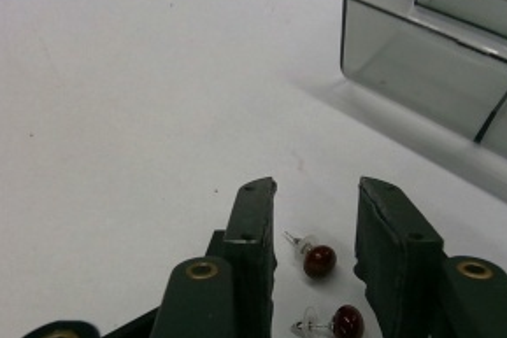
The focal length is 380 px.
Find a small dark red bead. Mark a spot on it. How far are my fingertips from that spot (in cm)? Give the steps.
Where the fingertips would meet: pixel (313, 205), depth ~ 11.2 cm
Small dark red bead: pixel (321, 256), depth ~ 12.1 cm
Forward = object depth - fingertip depth = 12.1 - 11.2 = 0.9 cm
Right of the fingertips ~ 0.3 cm
Down from the fingertips ~ 1.7 cm
Straight-line distance = sqrt(forward**2 + right**2 + down**2) = sqrt(0.9**2 + 0.3**2 + 1.7**2) = 1.9 cm
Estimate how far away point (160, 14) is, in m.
0.208
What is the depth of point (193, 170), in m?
0.150
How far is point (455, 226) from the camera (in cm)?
13.1
